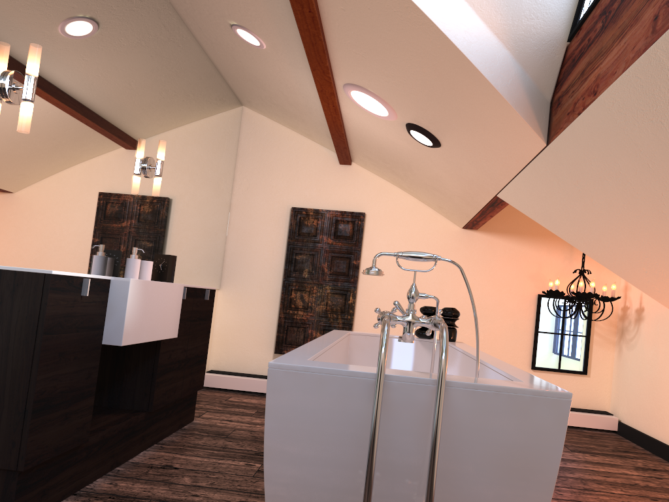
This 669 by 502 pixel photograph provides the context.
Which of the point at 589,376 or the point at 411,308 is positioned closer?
the point at 411,308

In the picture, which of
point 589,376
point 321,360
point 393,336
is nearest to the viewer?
point 321,360

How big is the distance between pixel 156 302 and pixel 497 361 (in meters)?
1.48

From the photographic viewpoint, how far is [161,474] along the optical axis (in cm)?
259

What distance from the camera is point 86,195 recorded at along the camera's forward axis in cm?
273

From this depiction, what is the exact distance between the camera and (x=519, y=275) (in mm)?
4903

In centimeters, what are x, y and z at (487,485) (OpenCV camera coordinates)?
(41, 58, 157)

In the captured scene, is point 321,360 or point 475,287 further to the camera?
point 475,287

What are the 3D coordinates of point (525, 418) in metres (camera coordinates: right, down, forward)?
(0.50, 0.38, 1.52)

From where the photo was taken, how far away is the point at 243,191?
16.9 feet

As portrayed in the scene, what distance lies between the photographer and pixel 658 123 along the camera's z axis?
64.2 inches

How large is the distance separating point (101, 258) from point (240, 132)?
2607 millimetres

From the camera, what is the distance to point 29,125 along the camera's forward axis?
2134mm

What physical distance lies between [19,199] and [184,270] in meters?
1.93

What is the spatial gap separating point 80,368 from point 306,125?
312 cm

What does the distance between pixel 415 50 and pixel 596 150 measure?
0.83 metres

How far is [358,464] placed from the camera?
1.60m

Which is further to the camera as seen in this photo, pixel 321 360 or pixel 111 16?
pixel 111 16

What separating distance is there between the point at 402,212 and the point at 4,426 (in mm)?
3714

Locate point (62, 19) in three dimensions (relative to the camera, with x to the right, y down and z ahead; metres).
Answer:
(-1.14, -1.07, 2.43)

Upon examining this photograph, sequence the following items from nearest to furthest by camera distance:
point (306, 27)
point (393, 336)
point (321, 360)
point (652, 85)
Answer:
point (652, 85)
point (321, 360)
point (306, 27)
point (393, 336)

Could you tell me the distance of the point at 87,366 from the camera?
2.18 metres

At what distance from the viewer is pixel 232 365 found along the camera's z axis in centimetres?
507
